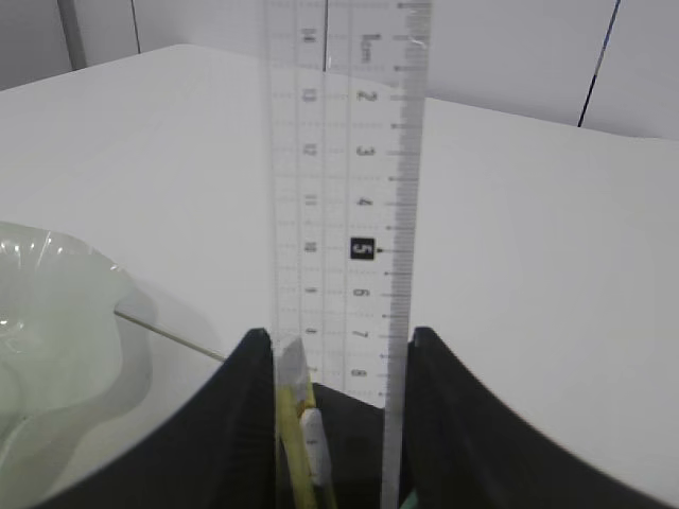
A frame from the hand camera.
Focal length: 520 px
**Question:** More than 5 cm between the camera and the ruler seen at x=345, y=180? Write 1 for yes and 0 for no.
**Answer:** 1

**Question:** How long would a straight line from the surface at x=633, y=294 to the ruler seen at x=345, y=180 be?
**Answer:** 36.9 cm

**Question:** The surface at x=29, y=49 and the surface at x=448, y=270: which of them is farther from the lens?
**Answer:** the surface at x=29, y=49

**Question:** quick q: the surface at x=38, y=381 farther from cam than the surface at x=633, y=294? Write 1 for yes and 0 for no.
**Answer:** 0

